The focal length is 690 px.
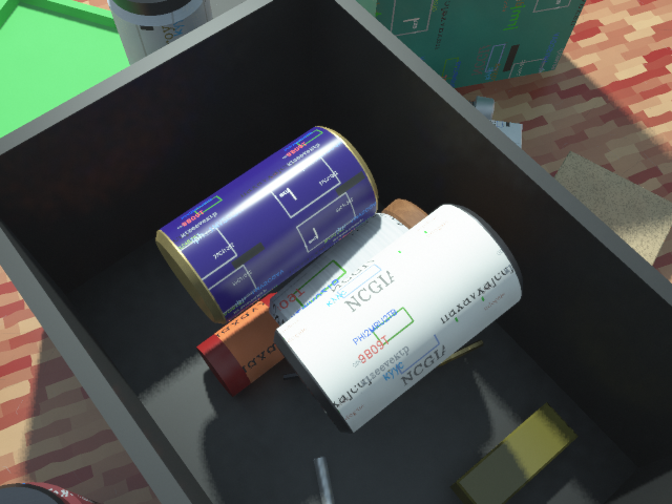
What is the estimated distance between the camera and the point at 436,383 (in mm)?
496

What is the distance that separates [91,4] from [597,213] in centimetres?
49.8

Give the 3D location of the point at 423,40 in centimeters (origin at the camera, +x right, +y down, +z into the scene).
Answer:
(7.1, -17.1, 55.3)

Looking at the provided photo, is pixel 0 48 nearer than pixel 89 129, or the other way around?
pixel 89 129

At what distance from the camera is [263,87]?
49.4 centimetres

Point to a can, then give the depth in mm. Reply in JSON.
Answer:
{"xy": [400, 314], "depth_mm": 333}

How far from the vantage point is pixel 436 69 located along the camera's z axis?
59.0 centimetres

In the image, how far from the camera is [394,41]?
0.420m

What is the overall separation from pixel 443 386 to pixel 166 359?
0.663 feet

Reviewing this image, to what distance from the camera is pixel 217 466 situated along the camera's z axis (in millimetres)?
467

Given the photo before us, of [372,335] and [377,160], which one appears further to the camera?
[377,160]

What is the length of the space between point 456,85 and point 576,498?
0.356m

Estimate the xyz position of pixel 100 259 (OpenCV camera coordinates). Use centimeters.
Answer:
(-17.7, 0.6, 51.6)

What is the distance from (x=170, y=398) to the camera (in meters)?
0.487

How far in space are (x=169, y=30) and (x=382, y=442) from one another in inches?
12.69

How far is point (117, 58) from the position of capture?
0.623 m

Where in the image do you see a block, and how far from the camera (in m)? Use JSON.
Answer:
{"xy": [516, 459], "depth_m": 0.450}

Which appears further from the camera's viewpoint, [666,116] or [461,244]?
[666,116]

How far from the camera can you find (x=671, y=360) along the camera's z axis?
37.3cm
